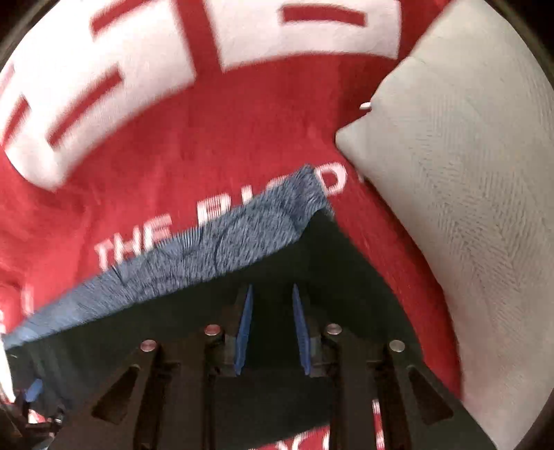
Query: Taking the spot at pixel (x=295, y=383) as the closer one, how much farther is the spot at pixel (x=153, y=294) (cm)?
Result: It's 3.2 cm deeper.
Query: Say the depth of the spot at pixel (x=296, y=146). Answer in cm.
Result: The camera is 17.5 cm from the spot at pixel (x=296, y=146).
Query: Range to the spot at pixel (x=354, y=135) (cm)?
Result: I'd estimate 15.5 cm.
Query: is the spot at pixel (x=362, y=182) nearer to camera compared to the spot at pixel (x=294, y=343)
Result: No.
Query: Report the depth value at the spot at pixel (x=263, y=381). Answer in cm.
Result: Roughly 11.3 cm from the viewpoint.
